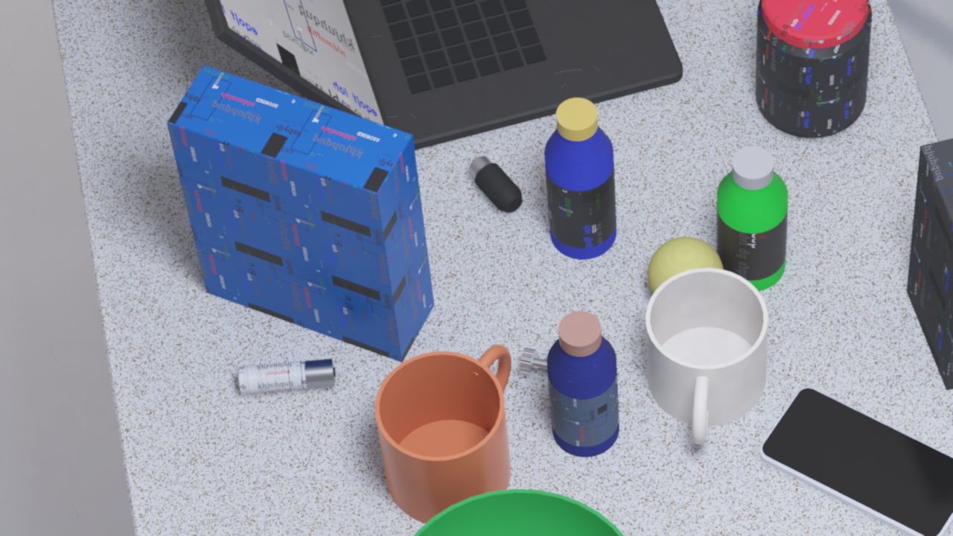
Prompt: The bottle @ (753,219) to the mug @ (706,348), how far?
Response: approximately 0.11 metres

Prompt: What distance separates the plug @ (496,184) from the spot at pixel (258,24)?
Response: approximately 0.22 metres

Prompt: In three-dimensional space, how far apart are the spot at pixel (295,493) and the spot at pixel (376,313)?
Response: approximately 0.14 metres

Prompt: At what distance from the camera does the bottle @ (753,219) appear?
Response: approximately 2.24 metres

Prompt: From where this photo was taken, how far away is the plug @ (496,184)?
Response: approximately 2.36 metres

